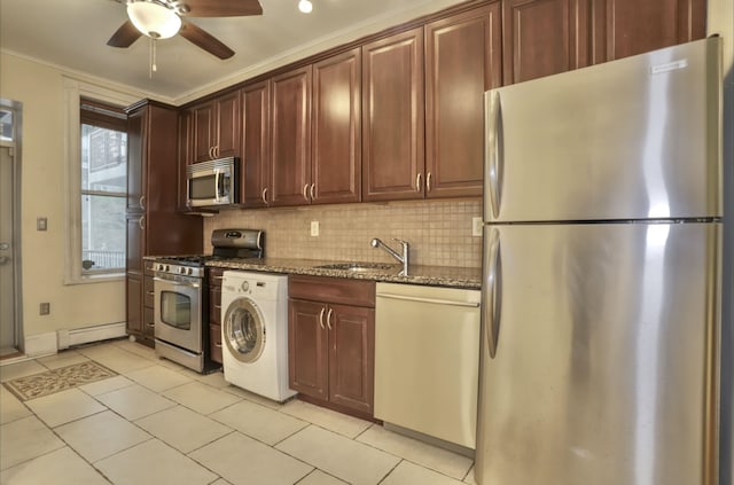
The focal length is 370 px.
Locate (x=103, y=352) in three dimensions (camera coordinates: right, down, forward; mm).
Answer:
(-2608, 1091, 3660)

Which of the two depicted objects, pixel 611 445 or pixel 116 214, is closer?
pixel 611 445

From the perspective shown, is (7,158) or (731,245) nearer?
(731,245)

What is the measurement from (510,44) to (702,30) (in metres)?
0.80

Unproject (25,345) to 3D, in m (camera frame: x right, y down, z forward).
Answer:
(-3.17, 0.96, 3.43)

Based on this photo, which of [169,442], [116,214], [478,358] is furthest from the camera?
[116,214]

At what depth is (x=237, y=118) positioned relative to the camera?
11.0 feet

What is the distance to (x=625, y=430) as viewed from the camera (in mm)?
1296

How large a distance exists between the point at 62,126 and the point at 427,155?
3.67 m

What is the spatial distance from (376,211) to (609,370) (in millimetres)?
1907

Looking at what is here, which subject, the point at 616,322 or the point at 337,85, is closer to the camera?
the point at 616,322

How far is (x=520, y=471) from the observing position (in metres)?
1.51

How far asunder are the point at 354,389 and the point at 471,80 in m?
1.94

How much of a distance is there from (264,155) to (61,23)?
1768 mm

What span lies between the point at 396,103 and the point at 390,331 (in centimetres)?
145

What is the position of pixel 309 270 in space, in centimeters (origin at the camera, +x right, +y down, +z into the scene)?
(-38, 18, 242)

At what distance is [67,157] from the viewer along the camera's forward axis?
12.0 feet

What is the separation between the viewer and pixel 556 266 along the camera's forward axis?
55.9 inches

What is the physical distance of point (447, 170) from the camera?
2217mm

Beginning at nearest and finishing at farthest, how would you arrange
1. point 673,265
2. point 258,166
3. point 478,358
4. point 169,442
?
point 673,265
point 478,358
point 169,442
point 258,166

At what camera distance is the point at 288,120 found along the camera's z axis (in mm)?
2986

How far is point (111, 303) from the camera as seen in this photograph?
402cm

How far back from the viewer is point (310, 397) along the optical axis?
2.54 m
